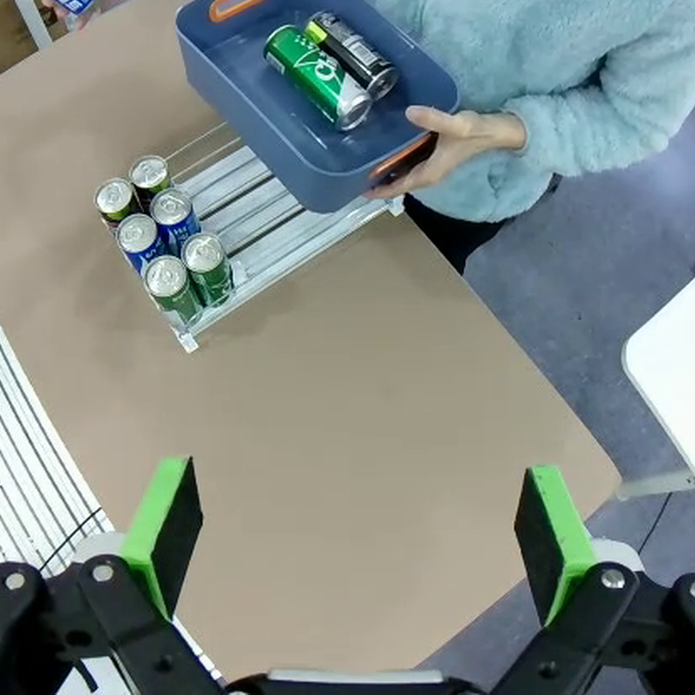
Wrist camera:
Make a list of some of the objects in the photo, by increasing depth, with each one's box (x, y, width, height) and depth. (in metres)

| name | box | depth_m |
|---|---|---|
| green soda can | [265, 25, 107, 106] | 0.598 |
| black soda can | [305, 12, 94, 88] | 0.603 |
| green soda can | [144, 256, 60, 72] | 0.686 |
| green soda can | [181, 233, 53, 73] | 0.697 |
| metal rack | [167, 126, 235, 227] | 0.862 |

